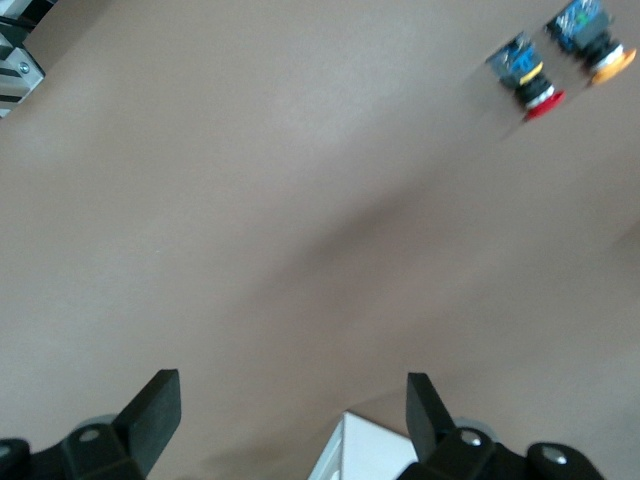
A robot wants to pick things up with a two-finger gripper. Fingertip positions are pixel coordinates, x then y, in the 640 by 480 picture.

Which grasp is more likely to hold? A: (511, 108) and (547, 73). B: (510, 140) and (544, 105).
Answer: A

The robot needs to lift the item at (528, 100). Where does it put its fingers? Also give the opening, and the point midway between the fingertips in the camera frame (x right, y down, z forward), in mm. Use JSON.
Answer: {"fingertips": [[499, 96], [543, 61]], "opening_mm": 51, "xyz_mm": [204, -167, 393]}

